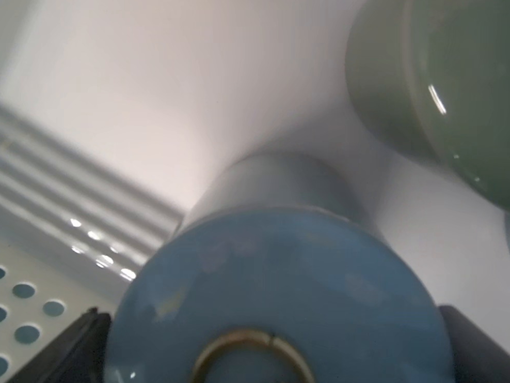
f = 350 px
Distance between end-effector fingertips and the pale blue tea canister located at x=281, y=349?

0.033m

